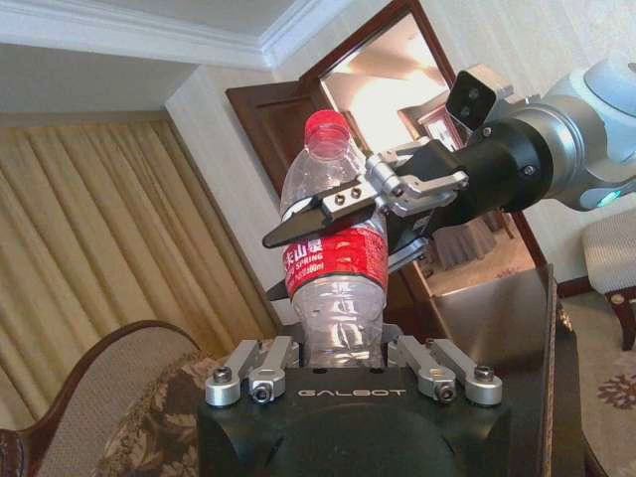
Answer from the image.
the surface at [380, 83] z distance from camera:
2.61 metres
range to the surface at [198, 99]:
2.40 metres
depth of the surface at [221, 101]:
2.34 metres
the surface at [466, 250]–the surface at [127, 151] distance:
2.44 metres
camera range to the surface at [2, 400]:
1.70 metres
